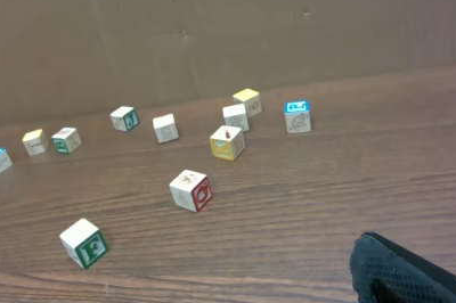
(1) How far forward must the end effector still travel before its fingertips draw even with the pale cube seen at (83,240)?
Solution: About 19.4 centimetres.
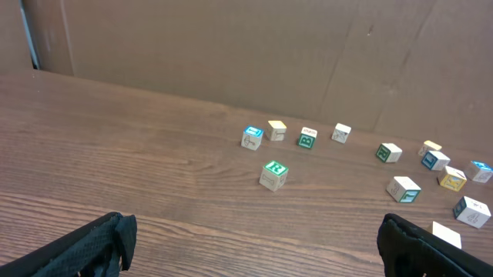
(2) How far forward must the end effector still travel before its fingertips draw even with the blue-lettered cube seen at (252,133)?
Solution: About 33.8 centimetres.
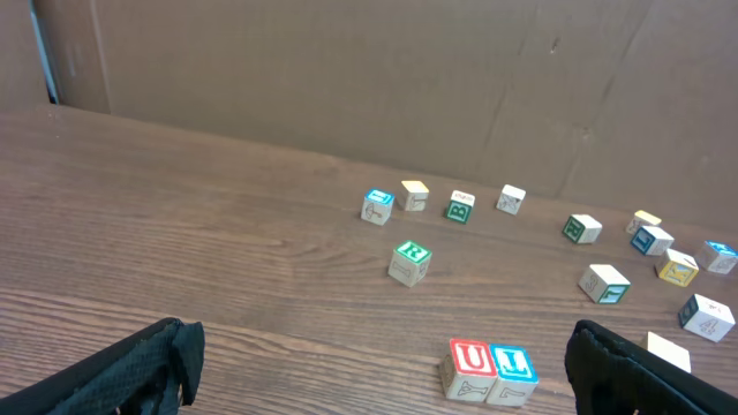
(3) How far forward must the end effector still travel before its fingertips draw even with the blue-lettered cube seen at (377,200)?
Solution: About 33.8 centimetres.
